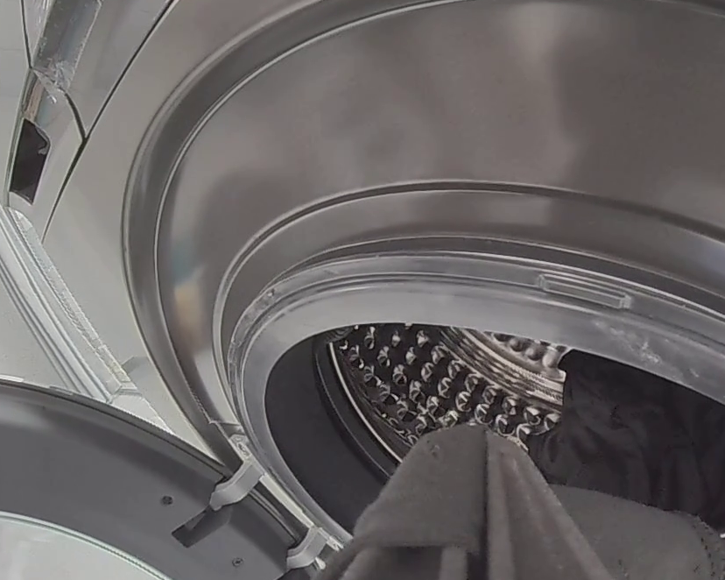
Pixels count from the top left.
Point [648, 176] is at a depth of 79 millimeters.
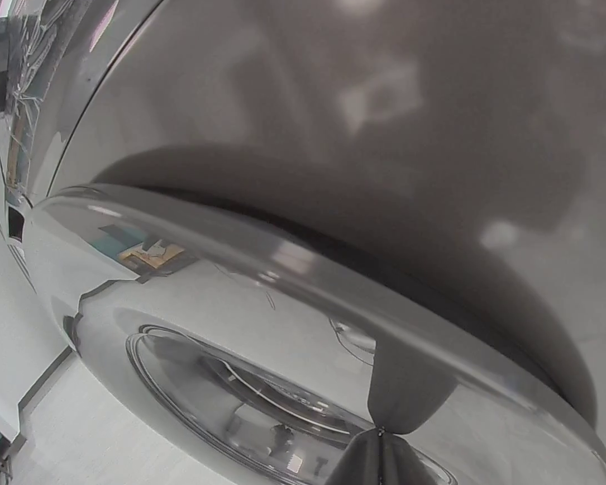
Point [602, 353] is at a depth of 51 millimeters.
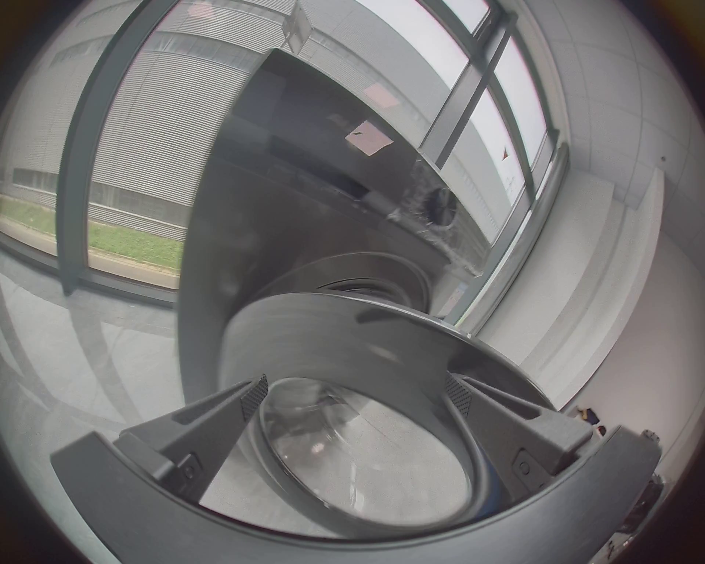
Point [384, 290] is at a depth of 326 millimeters.
